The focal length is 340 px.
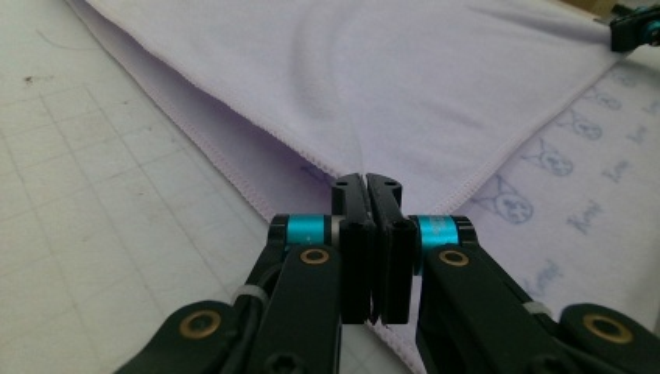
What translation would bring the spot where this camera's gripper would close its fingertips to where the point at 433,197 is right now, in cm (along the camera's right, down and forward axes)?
(4.0, -0.3, 4.8)

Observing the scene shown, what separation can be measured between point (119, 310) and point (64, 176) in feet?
0.22

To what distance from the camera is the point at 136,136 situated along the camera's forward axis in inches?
6.28

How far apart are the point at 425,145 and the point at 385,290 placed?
12.0cm

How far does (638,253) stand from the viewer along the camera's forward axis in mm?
155

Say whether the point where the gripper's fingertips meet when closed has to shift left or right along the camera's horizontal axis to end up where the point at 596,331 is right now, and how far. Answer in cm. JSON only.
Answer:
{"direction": "right", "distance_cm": 3.3}

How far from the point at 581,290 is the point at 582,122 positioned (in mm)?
142

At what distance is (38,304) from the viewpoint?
106 mm

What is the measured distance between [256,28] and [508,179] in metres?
0.19

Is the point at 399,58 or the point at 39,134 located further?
the point at 399,58

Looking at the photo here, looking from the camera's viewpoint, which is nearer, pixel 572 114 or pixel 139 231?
pixel 139 231

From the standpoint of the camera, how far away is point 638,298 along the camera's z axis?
0.14 metres

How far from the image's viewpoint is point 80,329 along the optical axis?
0.10 metres

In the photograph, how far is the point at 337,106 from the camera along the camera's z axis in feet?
0.63

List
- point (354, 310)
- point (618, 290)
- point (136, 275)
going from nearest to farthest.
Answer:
point (354, 310) < point (136, 275) < point (618, 290)

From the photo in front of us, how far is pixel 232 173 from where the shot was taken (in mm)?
153

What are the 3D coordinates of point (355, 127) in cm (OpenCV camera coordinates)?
(1.4, -3.3, 18.6)

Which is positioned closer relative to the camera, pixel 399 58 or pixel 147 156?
pixel 147 156

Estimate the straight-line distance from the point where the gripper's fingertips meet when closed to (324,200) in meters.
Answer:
0.03

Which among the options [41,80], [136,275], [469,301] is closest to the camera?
[469,301]

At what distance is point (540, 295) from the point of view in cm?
13.3

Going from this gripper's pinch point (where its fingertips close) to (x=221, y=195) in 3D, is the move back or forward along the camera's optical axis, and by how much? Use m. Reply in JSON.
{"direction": "forward", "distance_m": 0.031}

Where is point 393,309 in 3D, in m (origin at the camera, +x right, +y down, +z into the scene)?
(0.015, 0.029, 0.081)

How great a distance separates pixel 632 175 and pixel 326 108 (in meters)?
0.18

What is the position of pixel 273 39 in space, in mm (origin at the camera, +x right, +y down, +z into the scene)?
(-39, -101, 232)

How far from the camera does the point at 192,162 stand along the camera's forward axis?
6.07 inches

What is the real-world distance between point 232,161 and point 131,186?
4.3 cm
